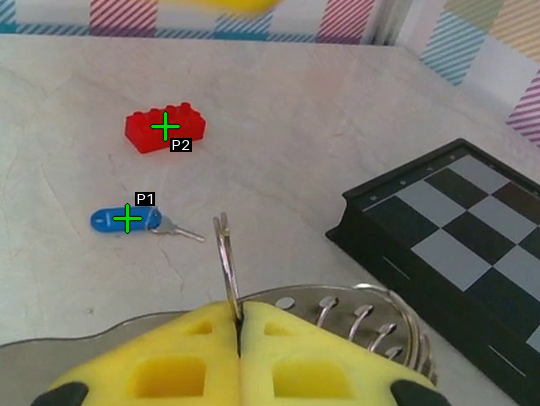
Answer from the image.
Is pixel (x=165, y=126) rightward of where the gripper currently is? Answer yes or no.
no
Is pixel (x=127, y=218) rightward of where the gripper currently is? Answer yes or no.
no
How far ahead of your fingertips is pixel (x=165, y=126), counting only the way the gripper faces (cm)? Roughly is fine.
around 31 centimetres
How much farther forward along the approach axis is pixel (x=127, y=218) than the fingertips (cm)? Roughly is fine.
around 21 centimetres
